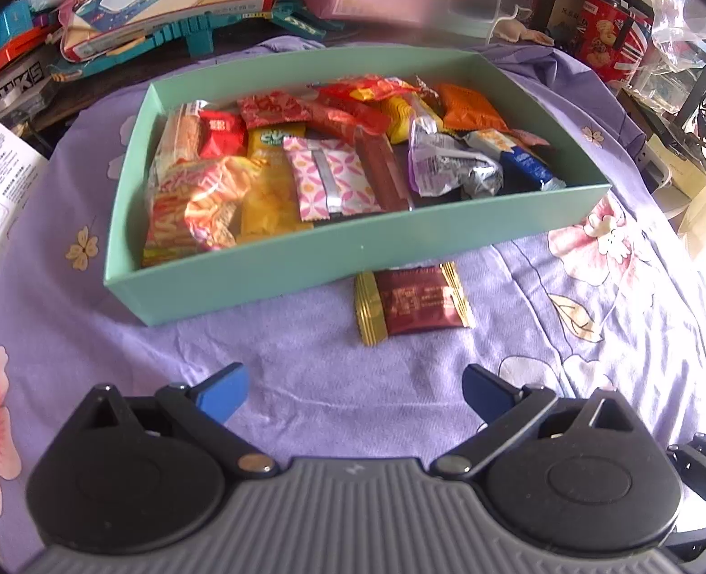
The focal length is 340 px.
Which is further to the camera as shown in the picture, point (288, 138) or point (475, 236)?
point (288, 138)

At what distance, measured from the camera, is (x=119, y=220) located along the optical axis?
0.169 metres

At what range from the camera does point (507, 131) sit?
0.276 m

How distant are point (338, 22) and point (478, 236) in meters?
0.458

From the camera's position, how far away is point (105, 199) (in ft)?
0.772

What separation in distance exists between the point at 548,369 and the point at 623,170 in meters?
0.374

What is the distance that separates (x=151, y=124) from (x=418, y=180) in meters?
0.248

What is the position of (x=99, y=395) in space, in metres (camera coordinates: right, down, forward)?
(-0.074, 0.032, 0.074)

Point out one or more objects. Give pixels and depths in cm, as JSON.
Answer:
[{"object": "green box", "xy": [304, 261], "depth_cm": 18.6}]

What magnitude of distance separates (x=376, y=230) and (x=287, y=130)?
153 mm

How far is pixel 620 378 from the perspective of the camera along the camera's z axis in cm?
19.5

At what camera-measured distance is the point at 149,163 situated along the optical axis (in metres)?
0.233

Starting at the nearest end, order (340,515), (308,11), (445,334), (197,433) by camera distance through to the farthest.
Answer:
(340,515), (197,433), (445,334), (308,11)

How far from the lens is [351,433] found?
6.78 inches

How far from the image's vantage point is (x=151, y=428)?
81 millimetres

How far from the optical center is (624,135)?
38.4 centimetres

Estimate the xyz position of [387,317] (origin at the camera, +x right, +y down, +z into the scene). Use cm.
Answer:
(2.1, 1.8, 19.9)

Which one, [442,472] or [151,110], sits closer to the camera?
[442,472]
